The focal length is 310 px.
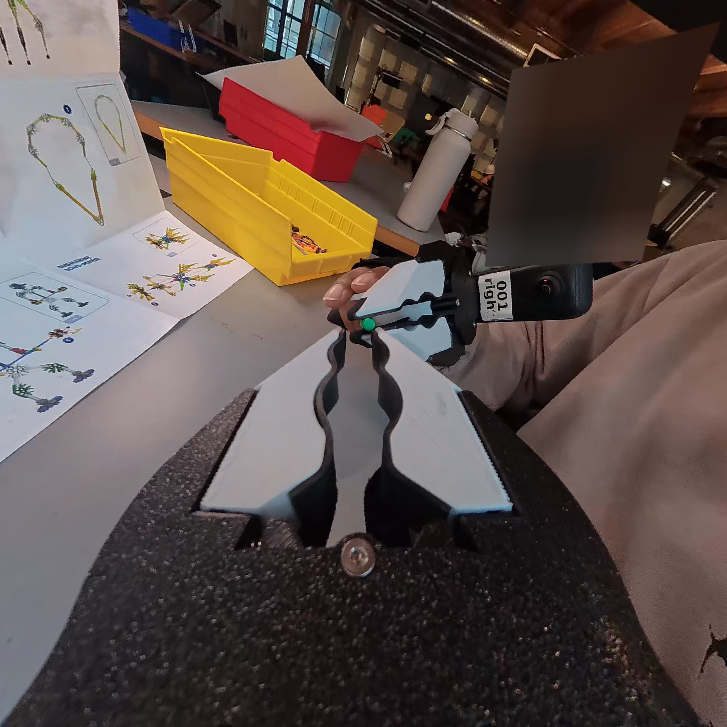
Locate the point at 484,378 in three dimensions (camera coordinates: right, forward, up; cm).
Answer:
(15.9, 40.1, -2.0)

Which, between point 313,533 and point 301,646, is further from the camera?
point 313,533

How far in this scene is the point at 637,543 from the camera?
0.669 feet

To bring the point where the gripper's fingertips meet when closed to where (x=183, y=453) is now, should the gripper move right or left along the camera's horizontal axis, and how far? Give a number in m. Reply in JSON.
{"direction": "left", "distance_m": 0.045}

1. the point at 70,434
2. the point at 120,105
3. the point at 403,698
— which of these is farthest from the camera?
the point at 120,105

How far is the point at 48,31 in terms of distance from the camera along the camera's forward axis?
0.26 meters

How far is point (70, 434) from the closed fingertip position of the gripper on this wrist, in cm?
22.0

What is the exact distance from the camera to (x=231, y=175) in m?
0.56

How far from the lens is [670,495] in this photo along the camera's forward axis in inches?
8.01

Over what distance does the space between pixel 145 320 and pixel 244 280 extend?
0.15m

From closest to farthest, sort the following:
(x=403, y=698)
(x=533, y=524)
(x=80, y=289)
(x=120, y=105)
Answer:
1. (x=403, y=698)
2. (x=533, y=524)
3. (x=80, y=289)
4. (x=120, y=105)

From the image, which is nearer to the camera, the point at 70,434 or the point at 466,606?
the point at 466,606

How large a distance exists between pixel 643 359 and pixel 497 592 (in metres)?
0.32

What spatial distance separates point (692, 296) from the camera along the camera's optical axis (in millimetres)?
279

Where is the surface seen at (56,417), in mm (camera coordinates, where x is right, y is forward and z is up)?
(-217, 215, -38)

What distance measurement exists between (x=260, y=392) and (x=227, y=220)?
1.476 ft

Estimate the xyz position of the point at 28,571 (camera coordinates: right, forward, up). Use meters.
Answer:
(-0.174, 0.158, -0.108)

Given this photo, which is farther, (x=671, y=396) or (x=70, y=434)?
(x=671, y=396)

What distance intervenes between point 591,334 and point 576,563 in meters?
0.38

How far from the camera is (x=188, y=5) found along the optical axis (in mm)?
2259

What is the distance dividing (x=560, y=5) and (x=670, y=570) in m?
6.90

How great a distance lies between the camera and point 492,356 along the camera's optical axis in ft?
1.28

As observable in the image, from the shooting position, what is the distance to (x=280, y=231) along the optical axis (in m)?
0.40

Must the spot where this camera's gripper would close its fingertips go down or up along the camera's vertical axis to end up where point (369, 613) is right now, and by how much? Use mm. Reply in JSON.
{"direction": "down", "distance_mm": 52}

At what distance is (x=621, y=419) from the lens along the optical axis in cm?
25.5

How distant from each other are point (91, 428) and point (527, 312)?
334mm

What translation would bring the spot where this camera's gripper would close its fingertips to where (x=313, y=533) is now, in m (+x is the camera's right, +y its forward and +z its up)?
(-0.037, 0.071, -0.139)
